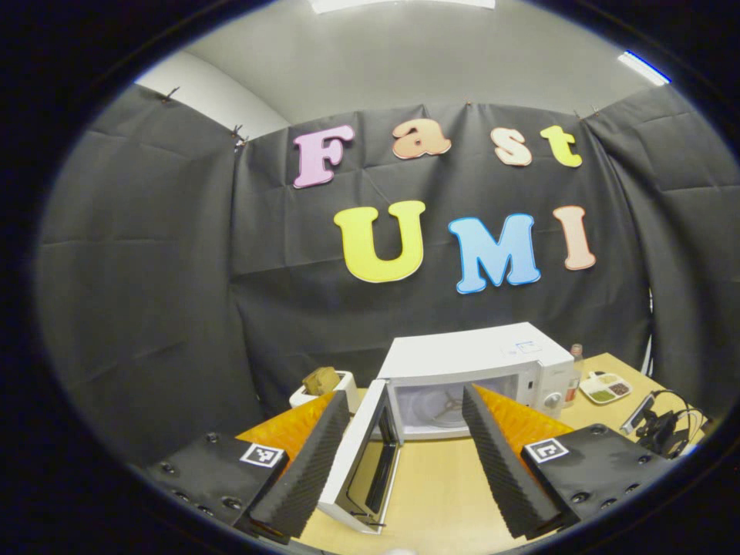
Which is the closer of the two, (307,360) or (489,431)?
(489,431)

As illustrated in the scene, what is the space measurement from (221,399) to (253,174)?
1116mm

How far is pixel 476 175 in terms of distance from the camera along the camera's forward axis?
86.1cm

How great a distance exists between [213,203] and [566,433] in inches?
46.65

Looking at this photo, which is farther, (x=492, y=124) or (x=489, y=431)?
(x=492, y=124)

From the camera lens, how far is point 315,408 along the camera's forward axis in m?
0.116

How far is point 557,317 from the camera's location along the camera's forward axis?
74.7cm

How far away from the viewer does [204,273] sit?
0.793 metres

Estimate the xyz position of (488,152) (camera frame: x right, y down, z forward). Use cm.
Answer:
(49.6, -63.2, 85.6)

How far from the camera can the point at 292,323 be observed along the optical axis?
918 mm

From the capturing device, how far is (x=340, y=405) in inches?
4.95

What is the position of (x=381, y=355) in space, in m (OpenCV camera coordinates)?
(0.039, 0.327, 0.865)

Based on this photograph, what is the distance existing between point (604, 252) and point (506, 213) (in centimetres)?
51.7

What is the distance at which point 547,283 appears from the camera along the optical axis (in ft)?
2.527

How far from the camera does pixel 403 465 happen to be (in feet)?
1.361

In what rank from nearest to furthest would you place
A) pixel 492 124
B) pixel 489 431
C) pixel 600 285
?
pixel 489 431 → pixel 600 285 → pixel 492 124

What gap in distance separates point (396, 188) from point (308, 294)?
1.898 feet

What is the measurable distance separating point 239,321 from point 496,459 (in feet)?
3.424

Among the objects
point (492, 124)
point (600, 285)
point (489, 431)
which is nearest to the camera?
point (489, 431)

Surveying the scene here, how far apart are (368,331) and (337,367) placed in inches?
8.34

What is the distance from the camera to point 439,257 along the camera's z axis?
86.2cm

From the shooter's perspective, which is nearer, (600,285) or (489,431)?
(489,431)

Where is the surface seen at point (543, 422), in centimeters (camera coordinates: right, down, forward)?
(7.8, 7.8, 7.4)
